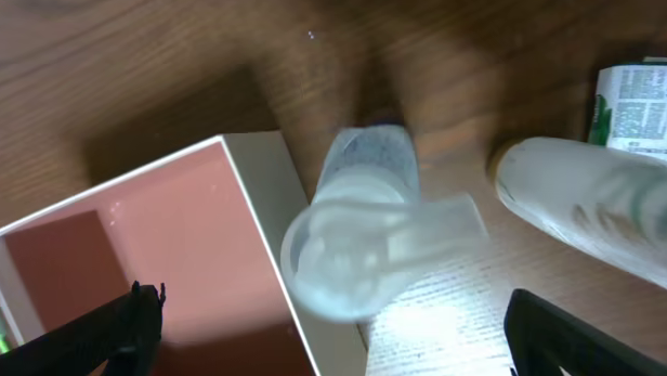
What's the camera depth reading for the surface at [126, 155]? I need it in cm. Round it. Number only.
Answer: 29
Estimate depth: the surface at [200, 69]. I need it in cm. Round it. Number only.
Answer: 27
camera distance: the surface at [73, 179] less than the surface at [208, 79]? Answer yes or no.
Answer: No
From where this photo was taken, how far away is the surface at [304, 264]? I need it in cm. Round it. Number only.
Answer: 10
